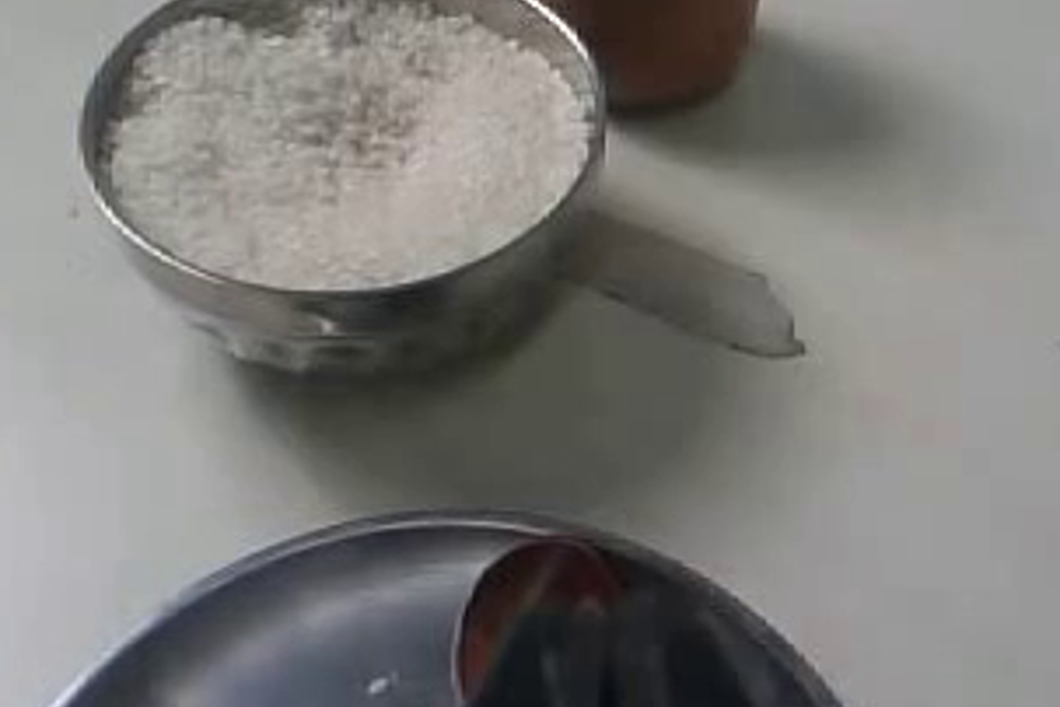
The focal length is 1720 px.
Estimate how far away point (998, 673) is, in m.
0.418
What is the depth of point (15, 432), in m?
0.461
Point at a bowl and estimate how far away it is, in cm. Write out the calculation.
Position in the image: (320, 334)
Opposite edges: (85, 162), (599, 162)
Size in the image = 599 - 85 = 514 px
Actual size ≈ 13.3 cm
Distance from the camera = focal length * actual size / size in the image = 1720 * 13.3 / 514 = 44.5 cm
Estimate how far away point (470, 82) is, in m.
0.492
